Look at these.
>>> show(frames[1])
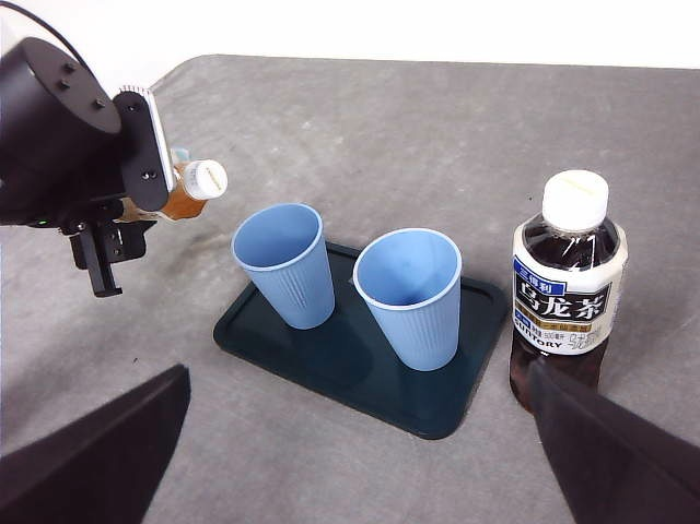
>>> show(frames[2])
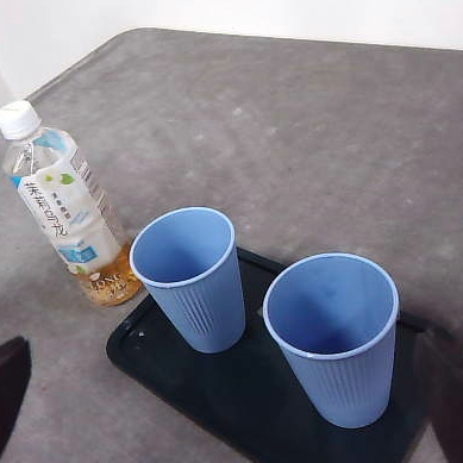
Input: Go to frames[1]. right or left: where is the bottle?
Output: right
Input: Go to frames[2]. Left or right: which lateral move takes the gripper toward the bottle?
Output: left
